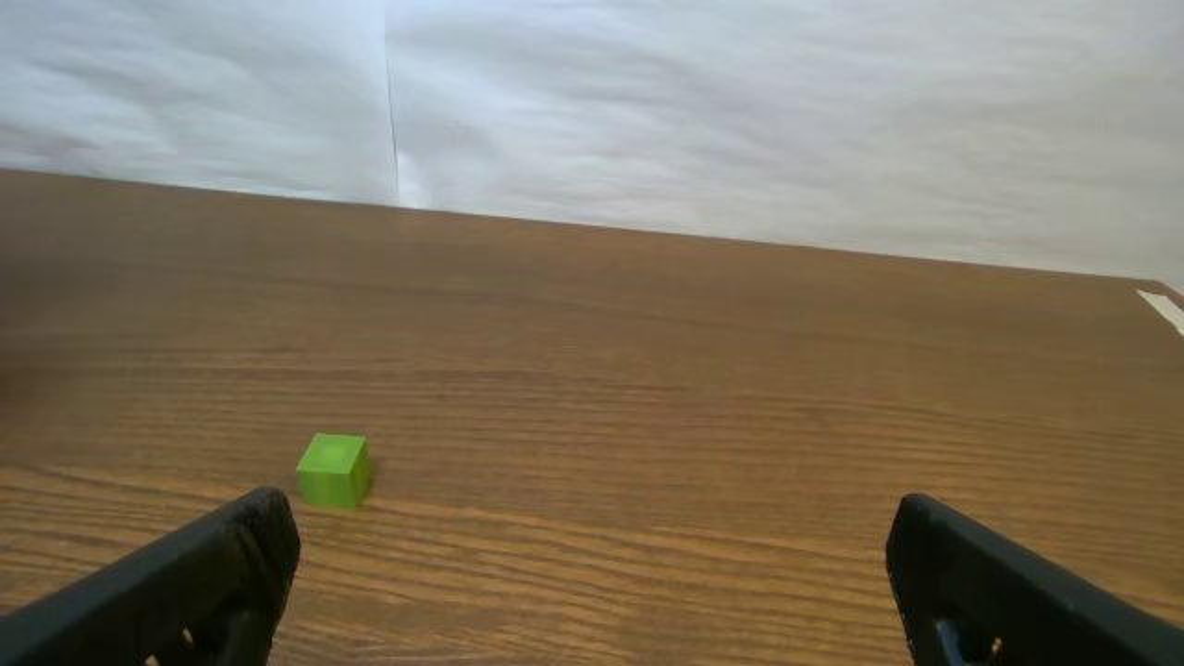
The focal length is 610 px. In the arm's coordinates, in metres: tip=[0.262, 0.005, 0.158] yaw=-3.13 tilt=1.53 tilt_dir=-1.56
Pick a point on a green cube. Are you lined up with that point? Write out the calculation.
Green cube: at (335, 470)
Going straight down, the gripper lands: below the image
Offset right in the image ≈ -0.118 m
Offset up in the image ≈ 0.148 m
Image right, in the arm's axes = (cos(yaw), sin(yaw)) = (cos(-3.13), sin(-3.13)) = (-1.000, -0.012)
Image up, in the arm's axes = (-sin(yaw), cos(yaw)) = (0.012, -1.000)
Move = offset right × image right + offset up × image up = -0.118 × (-1.000, -0.012) + 0.148 × (0.012, -1.000) = (0.120, -0.147) m
Goal = tip + move = (0.262, 0.005) + (0.120, -0.147) = (0.382, -0.142) m
Distance to move = √(0.120² + (-0.147)²) = 0.190 m
Lined up (within 0.02 m)? 0.190 ≥ 0.02, so no
